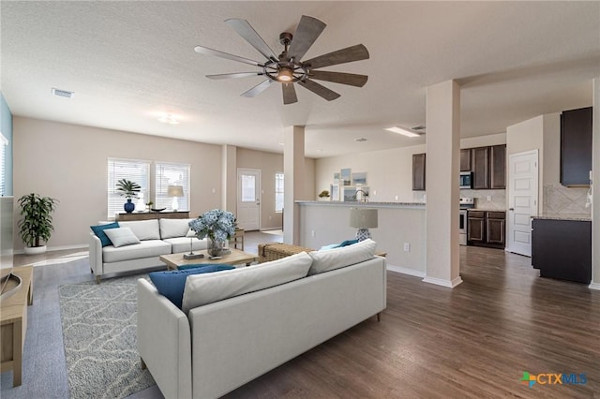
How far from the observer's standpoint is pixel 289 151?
20.1 ft

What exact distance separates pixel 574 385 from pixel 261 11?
3493 millimetres

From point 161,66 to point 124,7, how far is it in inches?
41.1

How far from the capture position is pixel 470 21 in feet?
7.79

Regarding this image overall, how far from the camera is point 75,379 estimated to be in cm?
183

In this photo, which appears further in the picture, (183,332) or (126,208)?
(126,208)

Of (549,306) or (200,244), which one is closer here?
(549,306)

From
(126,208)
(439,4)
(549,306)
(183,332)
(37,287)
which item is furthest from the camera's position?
(126,208)

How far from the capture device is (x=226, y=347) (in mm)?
1566

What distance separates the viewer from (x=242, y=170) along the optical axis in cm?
898

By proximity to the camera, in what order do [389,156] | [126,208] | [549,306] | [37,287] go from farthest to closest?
[389,156], [126,208], [37,287], [549,306]

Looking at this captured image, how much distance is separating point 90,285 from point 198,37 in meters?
3.41

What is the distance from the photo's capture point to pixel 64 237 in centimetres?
600

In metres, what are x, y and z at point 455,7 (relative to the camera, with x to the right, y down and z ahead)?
(1.24, -1.53, 2.21)

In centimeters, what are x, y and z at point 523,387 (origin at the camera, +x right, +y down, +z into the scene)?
(143, 120, 177)

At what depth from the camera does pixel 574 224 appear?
3.83m

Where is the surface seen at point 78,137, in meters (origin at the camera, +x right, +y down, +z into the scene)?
(-4.88, -1.37, 6.10)

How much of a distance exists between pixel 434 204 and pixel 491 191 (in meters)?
4.03

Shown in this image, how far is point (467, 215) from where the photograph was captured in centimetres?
662

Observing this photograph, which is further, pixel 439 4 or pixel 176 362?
pixel 439 4

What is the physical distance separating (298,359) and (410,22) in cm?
292

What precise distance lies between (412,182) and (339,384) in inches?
279

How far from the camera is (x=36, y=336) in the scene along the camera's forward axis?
7.77 feet
